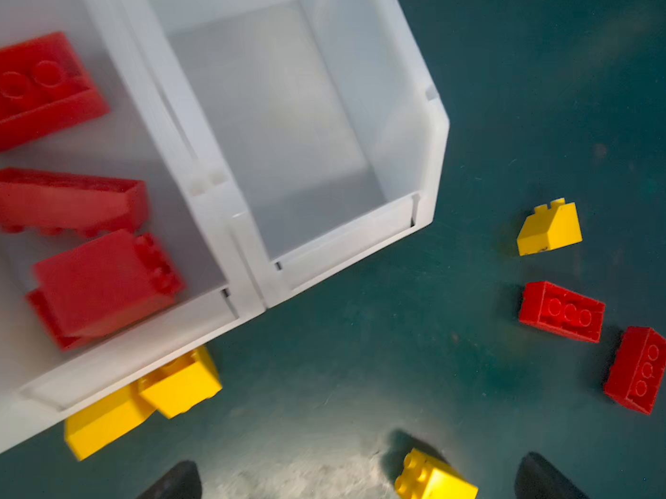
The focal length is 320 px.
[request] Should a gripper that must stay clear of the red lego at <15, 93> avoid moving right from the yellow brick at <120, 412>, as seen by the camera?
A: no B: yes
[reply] A
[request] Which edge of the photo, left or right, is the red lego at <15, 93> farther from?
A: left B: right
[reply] B
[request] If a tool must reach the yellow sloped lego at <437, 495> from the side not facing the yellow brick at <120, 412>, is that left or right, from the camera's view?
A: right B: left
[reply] A
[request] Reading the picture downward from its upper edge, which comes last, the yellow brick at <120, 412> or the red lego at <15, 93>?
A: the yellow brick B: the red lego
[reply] A
